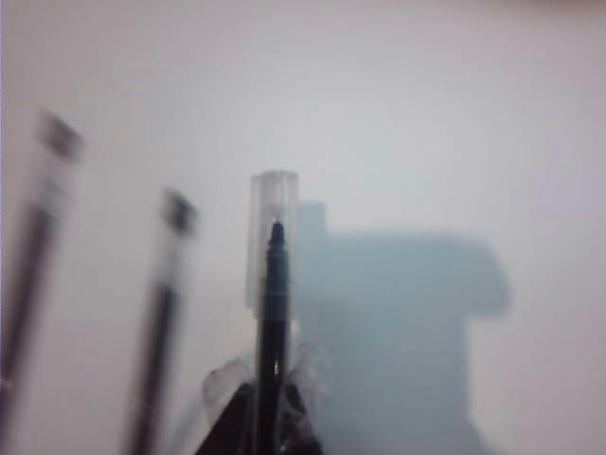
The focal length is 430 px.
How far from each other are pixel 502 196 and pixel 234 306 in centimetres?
10.2

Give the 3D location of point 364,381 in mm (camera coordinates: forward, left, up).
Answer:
(143, -18, -52)

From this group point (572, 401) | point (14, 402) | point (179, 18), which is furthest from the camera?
point (179, 18)

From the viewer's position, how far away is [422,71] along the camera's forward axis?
0.165 meters

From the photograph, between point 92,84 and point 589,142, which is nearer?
point 589,142

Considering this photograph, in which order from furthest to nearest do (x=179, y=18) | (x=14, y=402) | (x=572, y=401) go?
(x=179, y=18)
(x=14, y=402)
(x=572, y=401)

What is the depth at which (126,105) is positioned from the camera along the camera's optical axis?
18.3 cm

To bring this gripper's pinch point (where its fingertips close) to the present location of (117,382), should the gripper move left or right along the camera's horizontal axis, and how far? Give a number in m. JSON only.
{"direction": "left", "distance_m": 0.060}

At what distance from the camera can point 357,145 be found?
0.533 feet

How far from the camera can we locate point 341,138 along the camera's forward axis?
0.164m

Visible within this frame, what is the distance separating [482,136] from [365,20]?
2.61 inches

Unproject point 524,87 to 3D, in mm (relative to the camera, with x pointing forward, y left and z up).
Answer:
(157, -78, 50)

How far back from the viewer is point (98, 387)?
0.518ft

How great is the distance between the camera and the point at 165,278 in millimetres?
163

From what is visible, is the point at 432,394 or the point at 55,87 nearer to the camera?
the point at 432,394

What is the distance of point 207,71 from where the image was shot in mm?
180

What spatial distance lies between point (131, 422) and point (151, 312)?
38 millimetres

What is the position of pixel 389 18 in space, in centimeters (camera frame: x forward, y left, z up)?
(17.2, -3.2, 8.2)

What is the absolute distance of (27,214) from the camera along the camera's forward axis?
179 millimetres

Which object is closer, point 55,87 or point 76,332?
point 76,332

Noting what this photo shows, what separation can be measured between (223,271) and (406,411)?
79 mm

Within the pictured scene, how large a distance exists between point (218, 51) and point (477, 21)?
104 mm

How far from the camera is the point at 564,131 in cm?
15.1

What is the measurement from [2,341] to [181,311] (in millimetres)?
74

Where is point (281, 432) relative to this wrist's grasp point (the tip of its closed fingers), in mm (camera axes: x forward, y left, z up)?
(-17, -4, -1)

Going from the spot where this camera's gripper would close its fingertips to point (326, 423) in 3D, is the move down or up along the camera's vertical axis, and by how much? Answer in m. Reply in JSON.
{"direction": "down", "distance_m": 0.028}

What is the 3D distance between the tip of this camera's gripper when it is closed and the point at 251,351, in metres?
0.057
